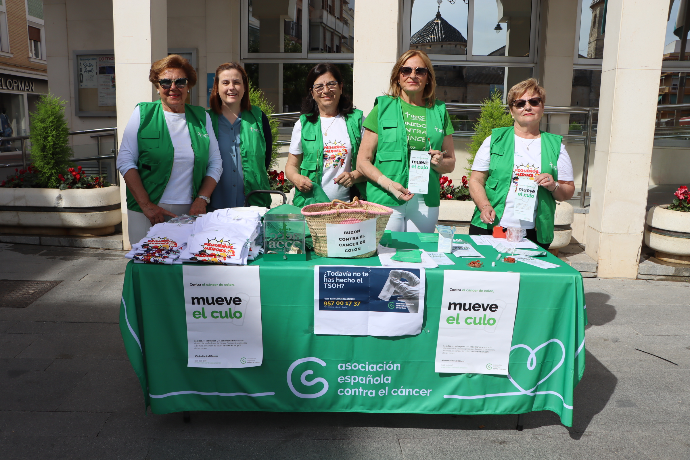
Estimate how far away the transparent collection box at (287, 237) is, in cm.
275.0
